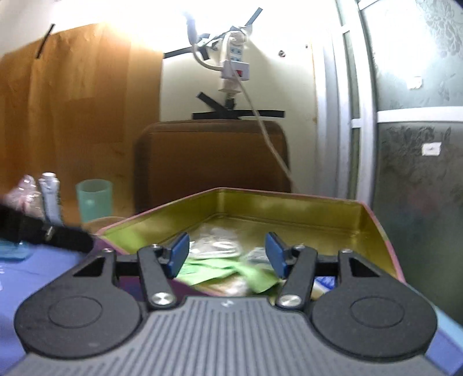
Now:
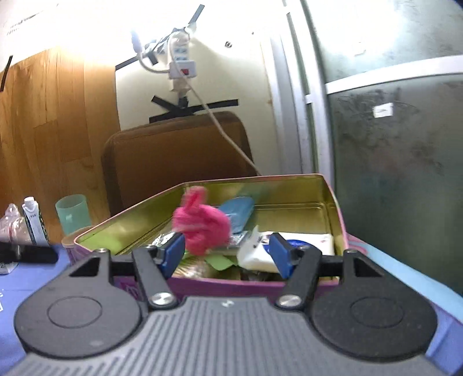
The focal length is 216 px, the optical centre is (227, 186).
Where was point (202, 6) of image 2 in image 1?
[261, 9]
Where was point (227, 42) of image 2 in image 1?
[281, 51]
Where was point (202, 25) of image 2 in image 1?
[258, 29]
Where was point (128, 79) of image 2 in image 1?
[176, 70]
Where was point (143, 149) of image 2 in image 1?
[181, 145]
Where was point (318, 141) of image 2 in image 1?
[360, 168]
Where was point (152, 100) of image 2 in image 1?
[198, 96]
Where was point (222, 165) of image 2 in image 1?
[260, 175]
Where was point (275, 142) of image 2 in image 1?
[313, 161]
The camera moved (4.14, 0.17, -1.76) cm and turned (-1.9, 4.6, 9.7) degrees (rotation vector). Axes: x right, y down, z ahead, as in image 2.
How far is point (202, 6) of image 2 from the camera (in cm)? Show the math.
Match in image 1: (261, 9)
Lens distortion: too large to triangulate
Estimated depth ~ 45.0 cm
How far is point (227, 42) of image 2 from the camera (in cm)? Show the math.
Match in image 1: (281, 51)
Lens distortion: too large to triangulate
Estimated depth ~ 49.4 cm
